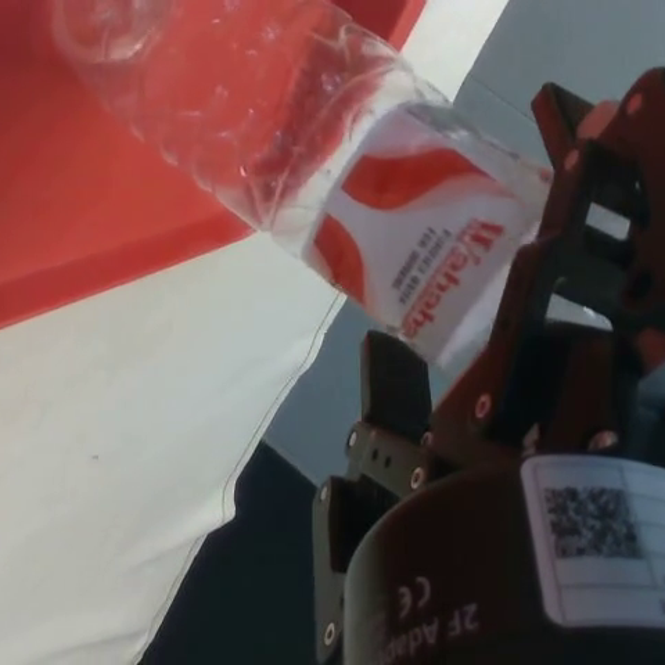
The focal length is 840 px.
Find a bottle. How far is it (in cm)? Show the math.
Position in the image: (295, 117)
Edge pixels: (236, 212), (371, 33)
Span in pixels = sqrt((371 - 236)^2 + (212 - 33)^2) = 224 px
Real span: about 6.1 cm
Depth = focal length * real span / span in pixels = 840 * 6.1 / 224 = 22.9 cm
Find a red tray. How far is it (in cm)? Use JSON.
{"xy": [27, 232], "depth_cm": 28.7}
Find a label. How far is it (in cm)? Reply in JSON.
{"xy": [427, 215], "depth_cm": 20.4}
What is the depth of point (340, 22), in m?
0.223
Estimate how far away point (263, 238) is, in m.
0.461
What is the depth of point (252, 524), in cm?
102.6
